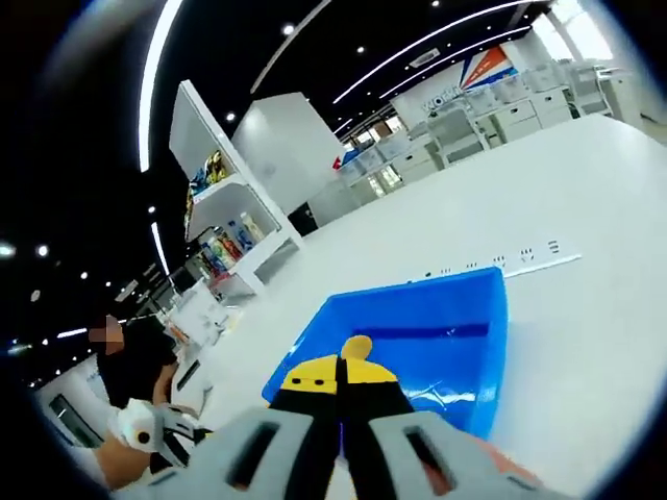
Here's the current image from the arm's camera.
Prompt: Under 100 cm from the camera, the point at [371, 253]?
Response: Yep.

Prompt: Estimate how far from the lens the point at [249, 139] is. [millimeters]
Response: ~2633 mm.

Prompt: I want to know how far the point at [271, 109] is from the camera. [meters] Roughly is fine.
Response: ~2.43 m.

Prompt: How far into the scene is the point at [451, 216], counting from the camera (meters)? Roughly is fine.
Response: ~0.43 m.

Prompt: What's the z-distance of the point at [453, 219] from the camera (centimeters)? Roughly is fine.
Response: ~41 cm.

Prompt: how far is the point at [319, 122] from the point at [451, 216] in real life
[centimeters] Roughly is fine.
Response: ~329 cm.

